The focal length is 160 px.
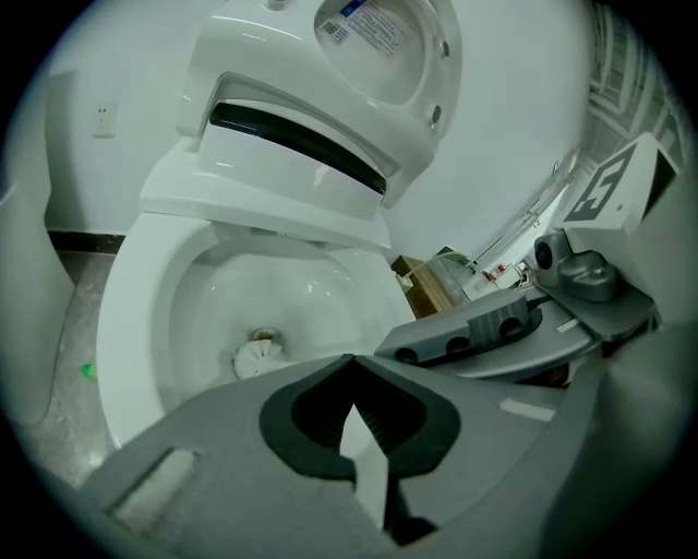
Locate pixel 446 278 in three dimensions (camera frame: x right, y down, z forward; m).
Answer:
(0.687, 0.019, 1.086)

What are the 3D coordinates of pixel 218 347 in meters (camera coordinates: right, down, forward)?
(-0.206, 0.111, 0.204)

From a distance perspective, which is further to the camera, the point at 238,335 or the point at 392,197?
the point at 392,197

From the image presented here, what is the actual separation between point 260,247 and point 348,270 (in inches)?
6.70

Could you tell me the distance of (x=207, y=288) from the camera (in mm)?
206

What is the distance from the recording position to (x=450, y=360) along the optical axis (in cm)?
7.2

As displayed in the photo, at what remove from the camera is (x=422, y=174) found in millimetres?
556

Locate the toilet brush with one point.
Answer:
(257,356)

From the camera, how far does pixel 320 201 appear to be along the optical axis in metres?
0.231

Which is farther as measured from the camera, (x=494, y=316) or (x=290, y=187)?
(x=290, y=187)

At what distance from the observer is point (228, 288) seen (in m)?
0.241

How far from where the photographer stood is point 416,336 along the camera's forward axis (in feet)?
0.286

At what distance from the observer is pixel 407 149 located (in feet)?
0.757

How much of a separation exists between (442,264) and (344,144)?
3.711 ft

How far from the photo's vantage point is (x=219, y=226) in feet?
0.562

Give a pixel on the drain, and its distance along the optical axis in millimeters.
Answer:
[265,334], 342 millimeters

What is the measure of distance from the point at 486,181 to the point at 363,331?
3.400ft

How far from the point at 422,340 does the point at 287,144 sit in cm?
24.5

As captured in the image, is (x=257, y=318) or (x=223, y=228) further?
(x=257, y=318)
